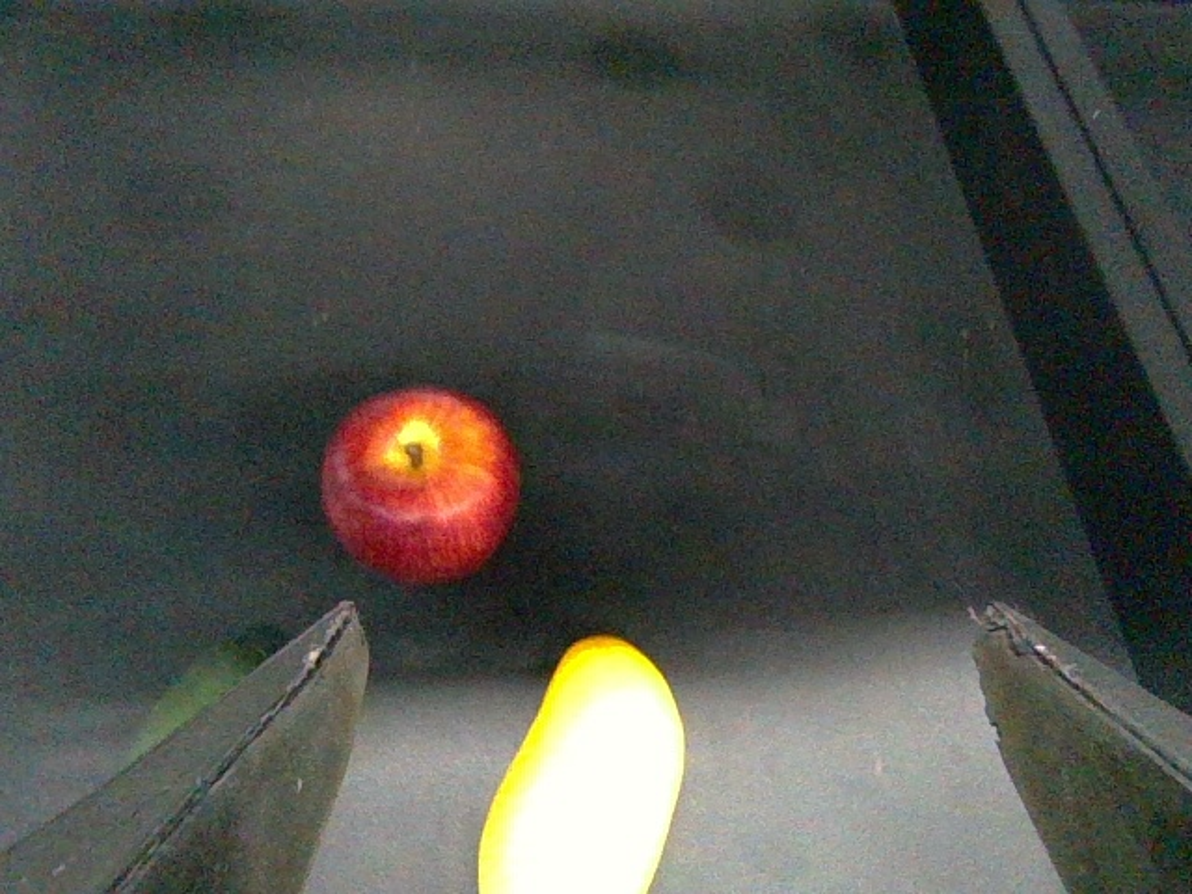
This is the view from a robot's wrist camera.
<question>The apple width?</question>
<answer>3.0 inches</answer>
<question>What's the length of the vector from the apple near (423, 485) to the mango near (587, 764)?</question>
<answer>4.5 inches</answer>
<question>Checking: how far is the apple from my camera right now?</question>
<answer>10.9 inches</answer>
